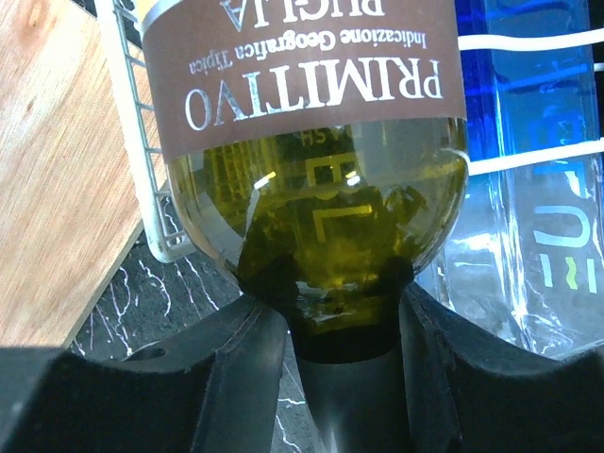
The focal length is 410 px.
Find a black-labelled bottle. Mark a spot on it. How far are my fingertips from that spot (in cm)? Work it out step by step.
Where the fingertips would meet: at (338, 279), depth ≈ 14.9 cm
Black-labelled bottle: at (307, 90), depth ≈ 8.1 cm
Ahead = object depth − fingertip depth = 8.1 − 14.9 = -6.8 cm
Right of the fingertips ≈ -0.5 cm
Down from the fingertips ≈ -4.5 cm
Total distance = √(ahead² + right² + down²) = √((-6.8)² + (-0.5)² + (-4.5)²) = 8.2 cm
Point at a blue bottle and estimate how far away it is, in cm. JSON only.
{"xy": [518, 273], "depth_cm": 17.4}
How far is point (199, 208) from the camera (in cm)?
9.2
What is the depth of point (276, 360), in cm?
11.9
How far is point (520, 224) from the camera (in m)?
0.17
